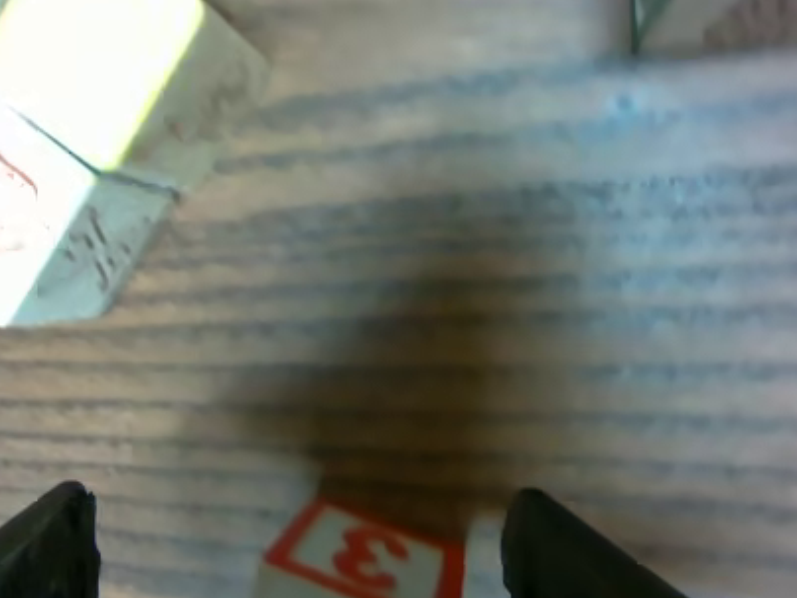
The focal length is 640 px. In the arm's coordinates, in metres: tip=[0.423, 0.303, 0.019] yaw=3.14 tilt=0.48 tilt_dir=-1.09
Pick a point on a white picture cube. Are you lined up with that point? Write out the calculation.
White picture cube: pixel (30, 229)
Where the gripper would land: (347, 471)
Gap right in the image ~ -0.046 m
Gap up in the image ~ 0.043 m
Image right, in the arm's axes = (cos(yaw), sin(yaw)) = (cos(3.14), sin(3.14)) = (-1.000, 0.002)
Image up, in the arm's axes = (-sin(yaw), cos(yaw)) = (-0.002, -1.000)
Move = gap right * image right + gap up * image up = -0.046 * (-1.000, 0.002) + 0.043 * (-0.002, -1.000) = (0.046, -0.043) m
New position = tip + move = (0.423, 0.303) + (0.046, -0.043) = (0.469, 0.260) m
Length of the move = sqrt(0.046**2 + (-0.043)**2) = 0.063 m
Lined up (within 0.02 m)? 0.063 >= 0.02, so no
